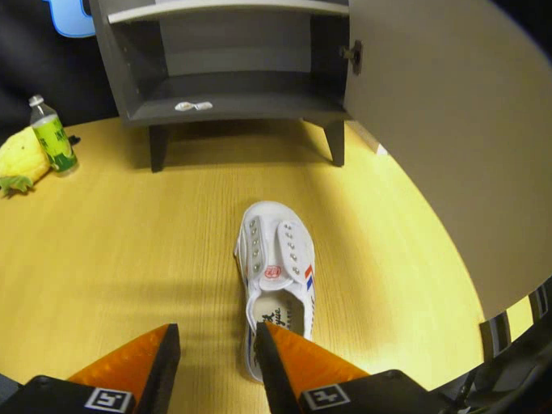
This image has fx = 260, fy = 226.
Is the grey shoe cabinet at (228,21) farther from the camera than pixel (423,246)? yes
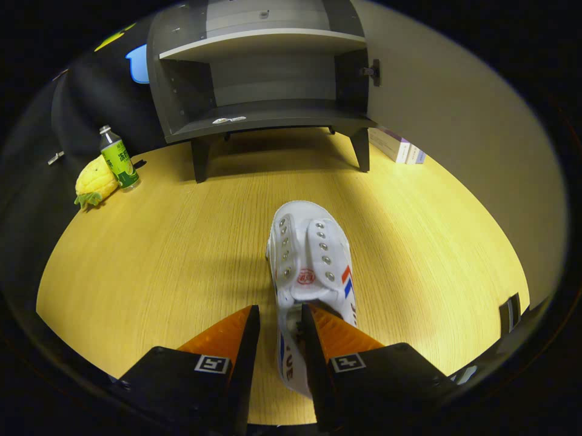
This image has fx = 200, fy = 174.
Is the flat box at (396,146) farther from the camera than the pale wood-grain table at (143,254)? yes
